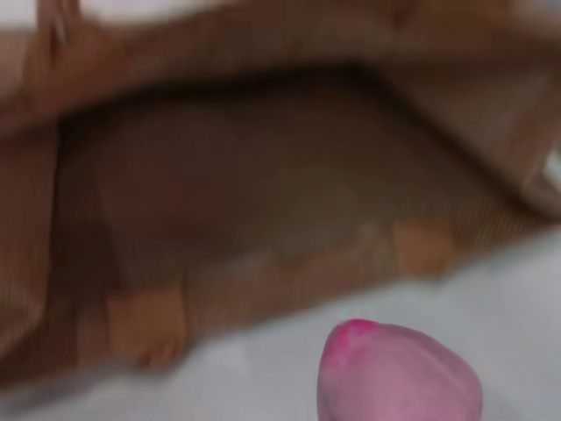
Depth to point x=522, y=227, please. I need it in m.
roughly 0.308 metres
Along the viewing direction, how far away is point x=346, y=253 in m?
roughly 0.293 metres
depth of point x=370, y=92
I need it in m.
roughly 0.363 metres
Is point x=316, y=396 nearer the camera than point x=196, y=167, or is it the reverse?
point x=316, y=396
